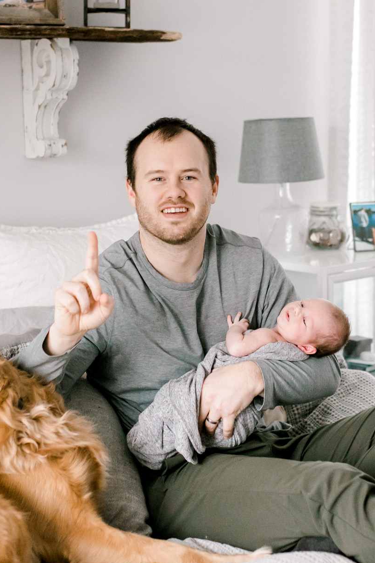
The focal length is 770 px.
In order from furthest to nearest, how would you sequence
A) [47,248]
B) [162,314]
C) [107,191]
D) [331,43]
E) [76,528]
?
[331,43], [107,191], [47,248], [162,314], [76,528]

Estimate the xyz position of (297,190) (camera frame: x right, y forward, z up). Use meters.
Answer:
(0.49, 3.45, 0.40)

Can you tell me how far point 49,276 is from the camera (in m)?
2.18

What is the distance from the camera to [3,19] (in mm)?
2272

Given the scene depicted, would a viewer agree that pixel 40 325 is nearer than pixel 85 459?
No

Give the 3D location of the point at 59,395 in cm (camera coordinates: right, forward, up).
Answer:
(-24, 143, -21)

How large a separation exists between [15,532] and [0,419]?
190 mm

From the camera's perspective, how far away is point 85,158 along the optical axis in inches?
107

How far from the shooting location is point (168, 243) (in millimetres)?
1695

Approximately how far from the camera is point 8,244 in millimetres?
2228

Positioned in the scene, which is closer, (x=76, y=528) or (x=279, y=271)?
(x=76, y=528)

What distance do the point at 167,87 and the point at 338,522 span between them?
204cm

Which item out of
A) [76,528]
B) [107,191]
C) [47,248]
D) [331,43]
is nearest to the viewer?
[76,528]

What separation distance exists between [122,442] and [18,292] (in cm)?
75

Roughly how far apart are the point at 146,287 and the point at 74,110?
3.90 feet

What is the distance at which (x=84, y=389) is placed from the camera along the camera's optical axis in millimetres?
1634

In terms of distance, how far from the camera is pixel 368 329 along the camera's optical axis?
313 centimetres

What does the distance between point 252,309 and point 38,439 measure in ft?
2.32

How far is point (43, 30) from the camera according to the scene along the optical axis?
2.28 meters

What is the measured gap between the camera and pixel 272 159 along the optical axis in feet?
9.27

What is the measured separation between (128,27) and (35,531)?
1.82 meters

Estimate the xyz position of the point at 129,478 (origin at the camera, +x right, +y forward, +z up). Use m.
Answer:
(-0.11, 1.50, -0.39)

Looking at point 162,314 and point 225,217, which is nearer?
point 162,314
